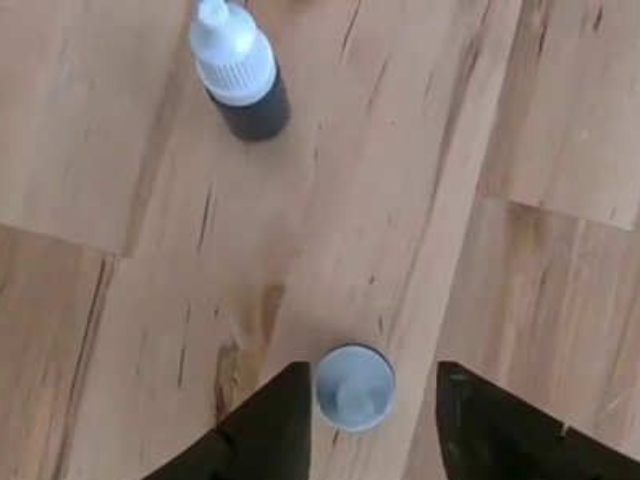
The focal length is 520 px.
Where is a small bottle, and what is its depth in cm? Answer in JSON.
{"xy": [240, 70], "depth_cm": 11.3}
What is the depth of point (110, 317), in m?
0.15
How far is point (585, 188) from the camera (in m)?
0.14
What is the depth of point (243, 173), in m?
0.15
